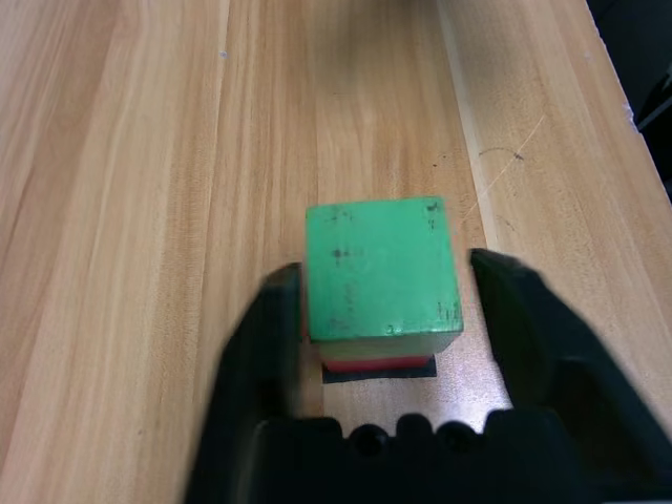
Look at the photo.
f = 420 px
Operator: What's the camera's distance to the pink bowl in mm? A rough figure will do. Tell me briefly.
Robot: I don't see a pink bowl.
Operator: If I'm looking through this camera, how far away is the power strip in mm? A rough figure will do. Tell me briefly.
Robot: I can't find the power strip in this picture.
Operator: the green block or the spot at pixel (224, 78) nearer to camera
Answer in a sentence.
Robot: From the camera's viewpoint, the closer of the green block and the spot at pixel (224, 78) is the green block.
